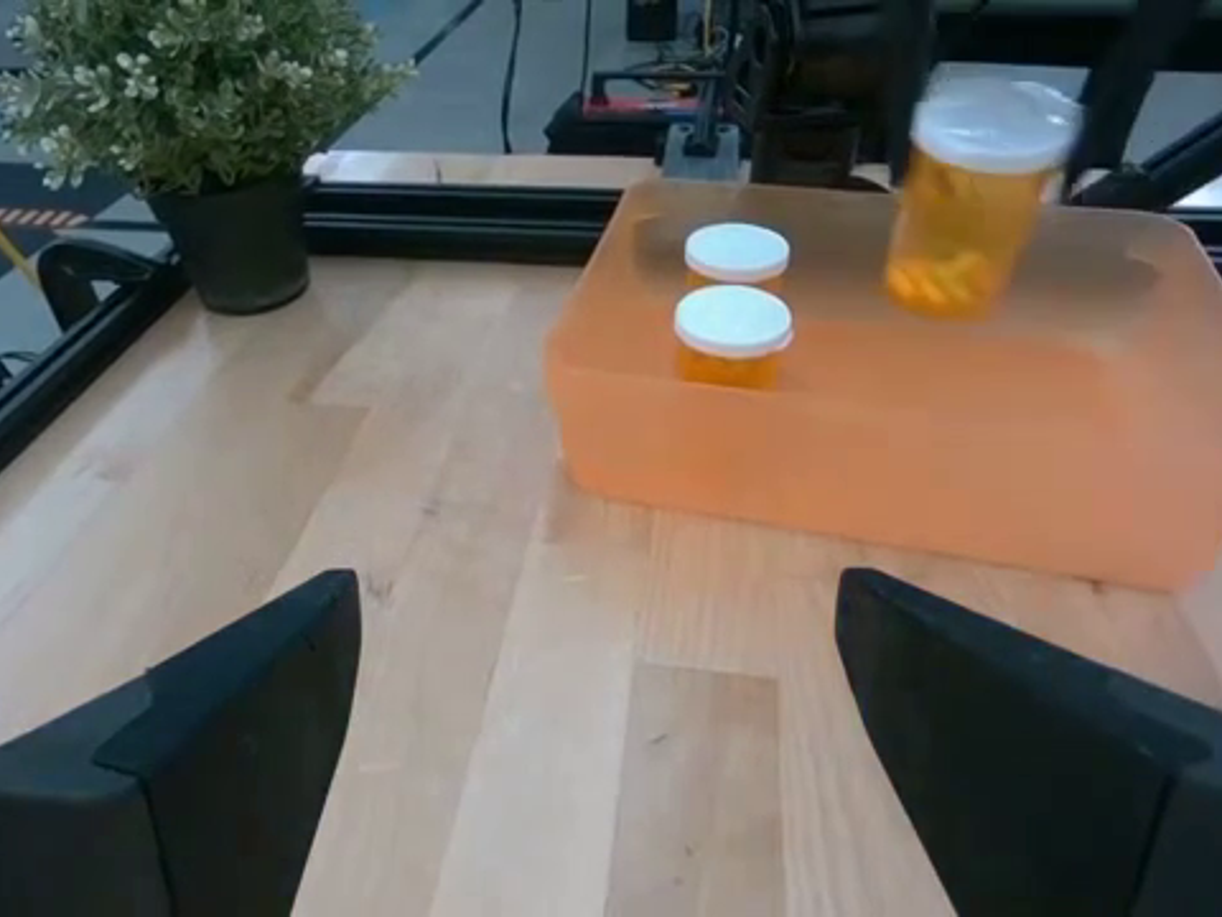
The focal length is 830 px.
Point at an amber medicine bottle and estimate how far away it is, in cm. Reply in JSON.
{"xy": [971, 210], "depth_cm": 25.9}
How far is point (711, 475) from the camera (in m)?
0.313
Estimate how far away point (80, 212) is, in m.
2.702
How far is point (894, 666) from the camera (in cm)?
9.2
